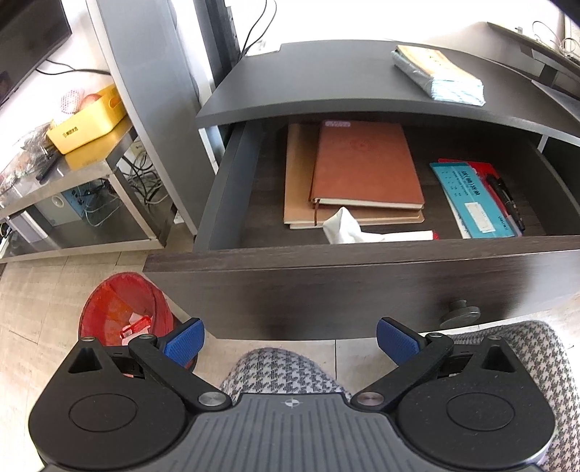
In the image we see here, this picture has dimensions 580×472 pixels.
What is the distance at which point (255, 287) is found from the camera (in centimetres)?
19.0

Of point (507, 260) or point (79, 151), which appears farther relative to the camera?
point (79, 151)

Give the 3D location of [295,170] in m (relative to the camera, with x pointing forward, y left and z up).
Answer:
(0.381, -0.003, 0.121)

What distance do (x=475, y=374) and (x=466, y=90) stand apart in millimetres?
348

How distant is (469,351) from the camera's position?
8.0 centimetres

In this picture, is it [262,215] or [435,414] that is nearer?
[435,414]

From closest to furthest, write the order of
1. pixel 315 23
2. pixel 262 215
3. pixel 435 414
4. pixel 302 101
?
pixel 435 414, pixel 302 101, pixel 262 215, pixel 315 23

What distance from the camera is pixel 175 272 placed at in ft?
0.59

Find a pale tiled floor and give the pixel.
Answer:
(47,290)

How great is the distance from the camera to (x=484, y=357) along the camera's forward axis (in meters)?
0.07

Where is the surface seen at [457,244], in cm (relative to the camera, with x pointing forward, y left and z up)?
(16.3, -11.4, 0.6)

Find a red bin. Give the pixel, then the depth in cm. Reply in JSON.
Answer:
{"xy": [123, 312], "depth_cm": 63.1}

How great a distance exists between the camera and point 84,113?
48.7cm

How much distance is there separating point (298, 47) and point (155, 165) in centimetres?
47.5

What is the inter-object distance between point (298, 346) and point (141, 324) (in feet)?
1.40

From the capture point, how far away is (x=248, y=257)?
0.581ft

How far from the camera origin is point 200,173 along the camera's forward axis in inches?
25.72

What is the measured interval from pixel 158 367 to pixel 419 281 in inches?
6.71

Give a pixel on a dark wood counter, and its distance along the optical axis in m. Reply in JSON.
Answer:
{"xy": [326, 87], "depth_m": 0.296}

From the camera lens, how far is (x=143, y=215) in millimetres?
654

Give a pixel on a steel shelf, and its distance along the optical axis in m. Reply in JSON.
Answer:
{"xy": [90, 170], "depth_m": 0.497}
